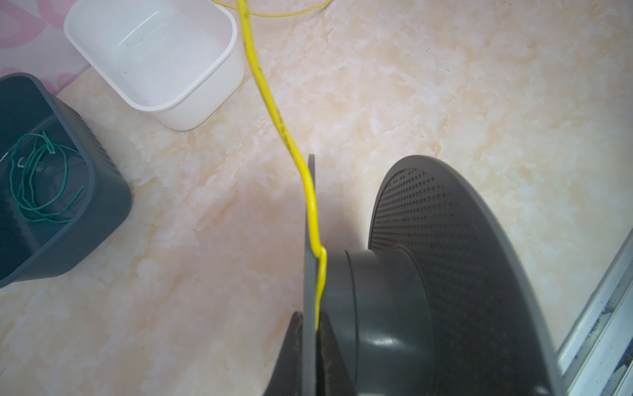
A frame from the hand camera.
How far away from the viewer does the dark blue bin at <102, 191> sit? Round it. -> 25 centimeters
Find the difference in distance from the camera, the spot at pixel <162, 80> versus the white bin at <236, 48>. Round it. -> 6 centimeters
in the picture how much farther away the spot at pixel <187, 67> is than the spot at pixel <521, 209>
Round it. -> 9 centimeters
